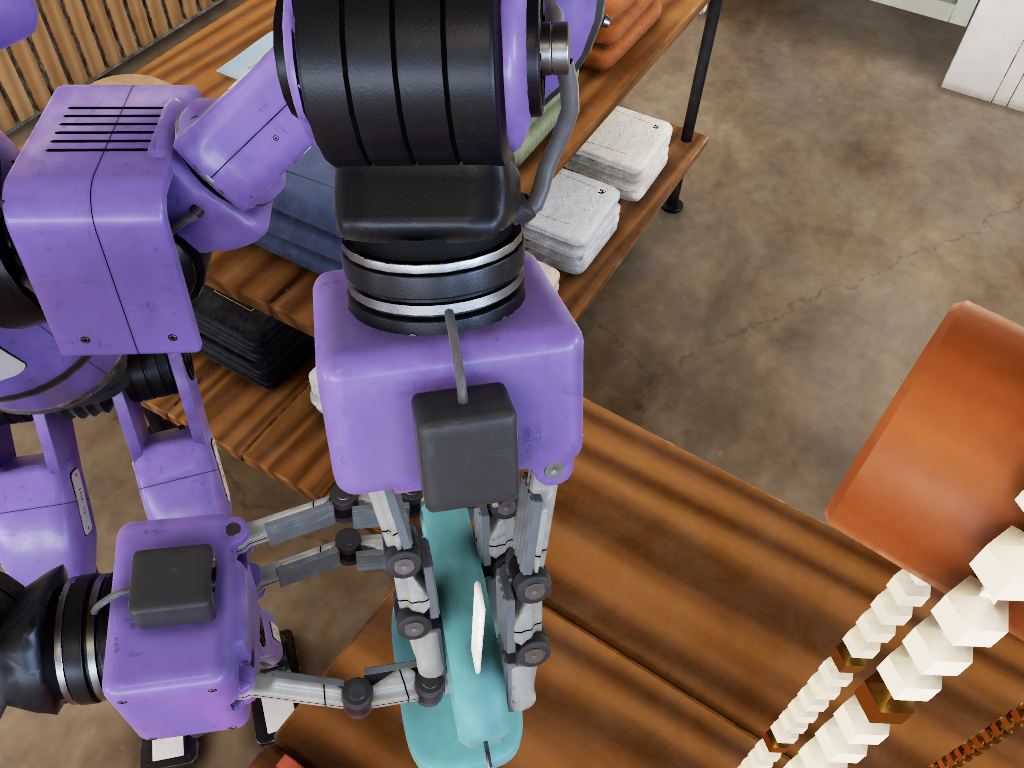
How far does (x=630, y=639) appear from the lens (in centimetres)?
64.7

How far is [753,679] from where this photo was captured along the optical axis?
63.1 cm

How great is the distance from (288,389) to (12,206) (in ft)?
4.151

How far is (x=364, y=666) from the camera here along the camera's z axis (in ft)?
2.064

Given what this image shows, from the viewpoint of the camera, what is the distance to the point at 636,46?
173.2 cm

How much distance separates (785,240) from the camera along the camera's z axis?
2.552 metres

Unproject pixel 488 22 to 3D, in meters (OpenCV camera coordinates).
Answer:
(-0.006, -0.098, 0.236)

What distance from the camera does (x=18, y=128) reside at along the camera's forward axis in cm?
278.2

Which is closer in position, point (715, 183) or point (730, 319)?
point (730, 319)

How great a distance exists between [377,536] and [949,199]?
8.800 feet

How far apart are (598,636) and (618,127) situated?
6.084 ft

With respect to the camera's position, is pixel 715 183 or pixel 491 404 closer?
pixel 491 404

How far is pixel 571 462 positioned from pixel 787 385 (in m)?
2.009

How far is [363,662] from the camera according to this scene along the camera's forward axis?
0.631m

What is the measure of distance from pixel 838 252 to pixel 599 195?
2.774ft

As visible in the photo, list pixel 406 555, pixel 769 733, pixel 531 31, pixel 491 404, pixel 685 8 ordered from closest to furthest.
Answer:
pixel 769 733 < pixel 531 31 < pixel 491 404 < pixel 406 555 < pixel 685 8

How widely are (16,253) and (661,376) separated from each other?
5.661 ft

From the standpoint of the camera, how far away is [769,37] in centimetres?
325.6

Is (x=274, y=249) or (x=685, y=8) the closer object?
(x=274, y=249)

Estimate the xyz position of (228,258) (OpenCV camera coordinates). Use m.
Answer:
(-0.429, -0.190, 1.324)

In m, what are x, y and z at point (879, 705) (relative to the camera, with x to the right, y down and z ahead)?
(0.046, 0.040, 0.110)

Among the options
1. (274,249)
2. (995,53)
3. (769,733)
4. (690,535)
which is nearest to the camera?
(769,733)

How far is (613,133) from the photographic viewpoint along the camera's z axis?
226.6cm
